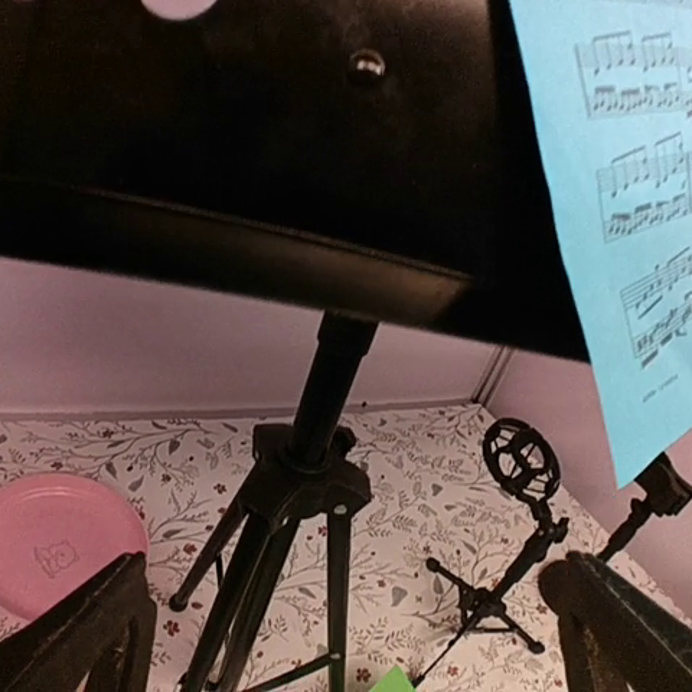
toward the small microphone tripod seen at (521, 460), the camera-relative depth direction for the thin tripod leg seen at (254, 537): farther
With respect to the fingertips, the small microphone tripod seen at (521, 460) shows up on the right side of the frame.
The small microphone tripod seen at (521, 460) is placed, relative to the thin tripod leg seen at (254, 537), to the right in this shot.
